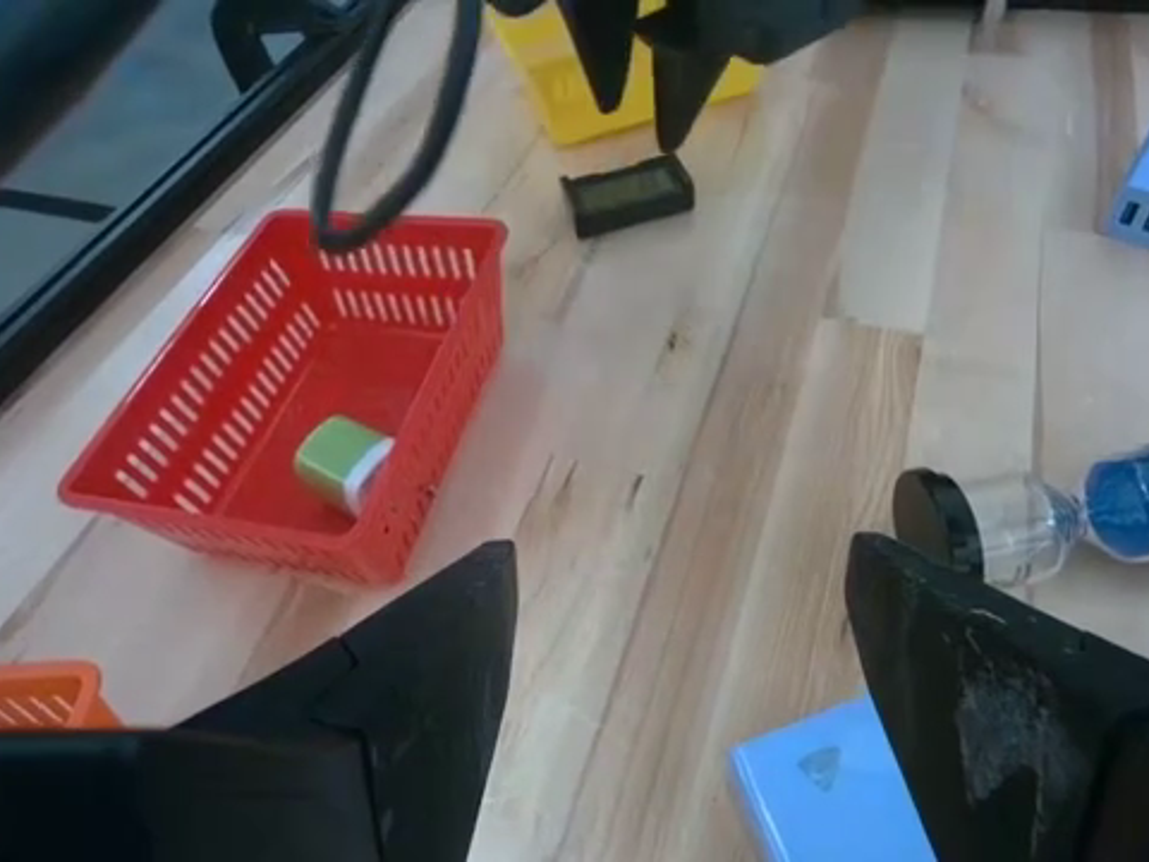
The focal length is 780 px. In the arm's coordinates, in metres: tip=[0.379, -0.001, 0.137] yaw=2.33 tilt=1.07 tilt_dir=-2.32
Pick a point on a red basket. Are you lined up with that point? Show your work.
Red basket: at (357, 336)
Where the gripper would land, going straight down: (717, 840)
Error right in the image ≈ -0.149 m
Error up in the image ≈ 0.215 m
Image right, in the arm's axes = (cos(yaw), sin(yaw)) = (cos(2.33), sin(2.33)) = (-0.688, 0.725)
Image up, in the arm's axes = (-sin(yaw), cos(yaw)) = (-0.725, -0.688)
Move = error right × image right + error up × image up = -0.149 × (-0.688, 0.725) + 0.215 × (-0.725, -0.688) = (-0.053, -0.256) m
Target = tip + move = (0.379, -0.001) + (-0.053, -0.256) = (0.326, -0.257) m
Length of the move = √((-0.053)² + (-0.256)²) = 0.261 m
Lined up (within 0.02 m)? 0.261 ≥ 0.02, so no
